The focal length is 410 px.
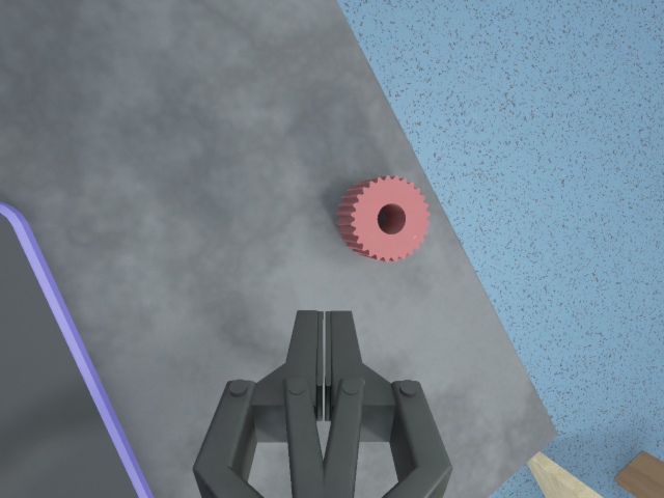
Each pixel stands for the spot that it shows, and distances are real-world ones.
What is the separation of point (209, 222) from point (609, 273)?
1559mm

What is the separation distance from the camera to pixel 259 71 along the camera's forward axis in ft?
0.504

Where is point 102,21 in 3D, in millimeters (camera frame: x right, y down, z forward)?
(-77, -77, 138)

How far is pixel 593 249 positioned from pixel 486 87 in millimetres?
645

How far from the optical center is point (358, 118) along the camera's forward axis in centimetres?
16.6

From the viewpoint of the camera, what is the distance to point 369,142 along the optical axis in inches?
6.64

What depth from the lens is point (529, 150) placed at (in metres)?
1.233

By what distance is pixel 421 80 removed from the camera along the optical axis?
1112mm

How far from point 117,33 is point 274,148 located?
0.210ft

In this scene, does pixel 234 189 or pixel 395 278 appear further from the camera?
pixel 395 278

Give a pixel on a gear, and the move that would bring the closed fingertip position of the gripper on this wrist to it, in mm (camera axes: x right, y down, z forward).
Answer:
(396, 223), offset (28, -37, 24)

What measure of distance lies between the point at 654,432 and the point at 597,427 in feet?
0.922

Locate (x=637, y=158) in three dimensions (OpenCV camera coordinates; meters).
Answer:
(1.016, -0.302, 1.359)

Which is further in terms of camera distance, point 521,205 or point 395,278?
point 521,205

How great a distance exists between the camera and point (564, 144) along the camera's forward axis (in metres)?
1.269

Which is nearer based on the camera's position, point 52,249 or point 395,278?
point 52,249

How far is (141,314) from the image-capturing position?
149mm

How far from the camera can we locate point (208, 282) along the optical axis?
0.155m
